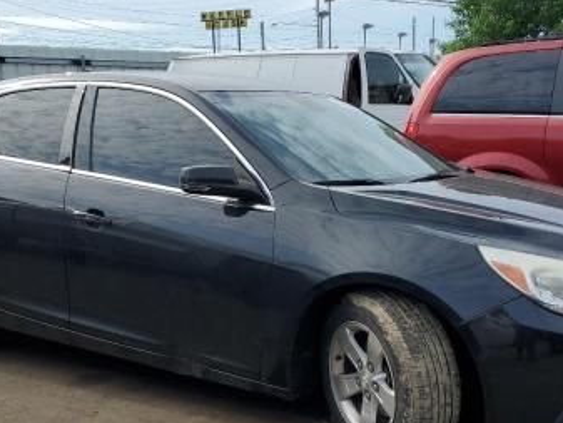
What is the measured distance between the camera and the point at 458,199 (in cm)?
407

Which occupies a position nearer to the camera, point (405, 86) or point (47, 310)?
point (47, 310)

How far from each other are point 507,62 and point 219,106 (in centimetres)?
404

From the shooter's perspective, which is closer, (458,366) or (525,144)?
(458,366)

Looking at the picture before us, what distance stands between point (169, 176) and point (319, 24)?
54.4m

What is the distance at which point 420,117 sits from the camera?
315 inches

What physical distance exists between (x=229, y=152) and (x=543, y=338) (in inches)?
62.5

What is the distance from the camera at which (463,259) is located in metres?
3.55

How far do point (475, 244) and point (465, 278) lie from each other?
14cm

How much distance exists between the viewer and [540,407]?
11.2 feet

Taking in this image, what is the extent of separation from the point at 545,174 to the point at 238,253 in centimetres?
406

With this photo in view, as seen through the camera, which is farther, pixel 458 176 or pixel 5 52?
pixel 5 52

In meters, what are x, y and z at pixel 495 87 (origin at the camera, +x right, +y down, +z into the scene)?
(1.71, -0.98, 7.76)

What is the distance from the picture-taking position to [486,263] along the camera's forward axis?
3.52 m

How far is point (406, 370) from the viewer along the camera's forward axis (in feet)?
11.5

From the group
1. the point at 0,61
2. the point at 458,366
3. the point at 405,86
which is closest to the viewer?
the point at 458,366

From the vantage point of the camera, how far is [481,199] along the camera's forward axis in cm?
412

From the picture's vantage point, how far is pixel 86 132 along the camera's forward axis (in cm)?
473

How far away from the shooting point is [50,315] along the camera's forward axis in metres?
4.71

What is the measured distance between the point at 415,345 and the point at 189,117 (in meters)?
1.57

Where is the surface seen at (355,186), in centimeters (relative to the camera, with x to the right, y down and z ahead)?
(31, -11, 413)

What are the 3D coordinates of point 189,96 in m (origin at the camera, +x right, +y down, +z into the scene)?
(-0.42, -0.53, 4.48)

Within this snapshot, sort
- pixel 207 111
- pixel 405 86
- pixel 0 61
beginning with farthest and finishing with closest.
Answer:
1. pixel 0 61
2. pixel 405 86
3. pixel 207 111
